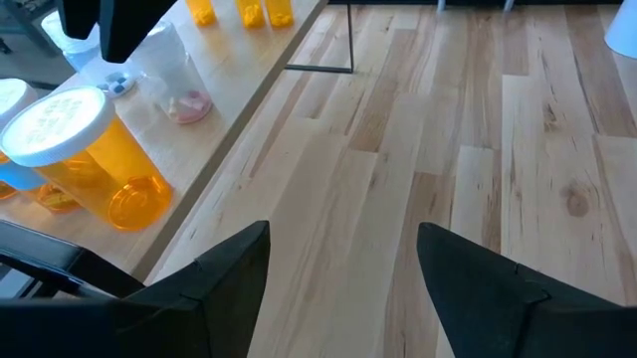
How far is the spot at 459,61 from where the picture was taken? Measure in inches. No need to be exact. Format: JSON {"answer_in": 19}
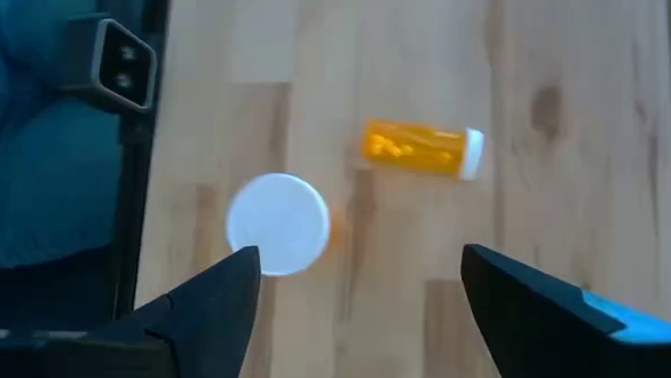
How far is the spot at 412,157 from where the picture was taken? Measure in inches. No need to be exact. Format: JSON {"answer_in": 8}
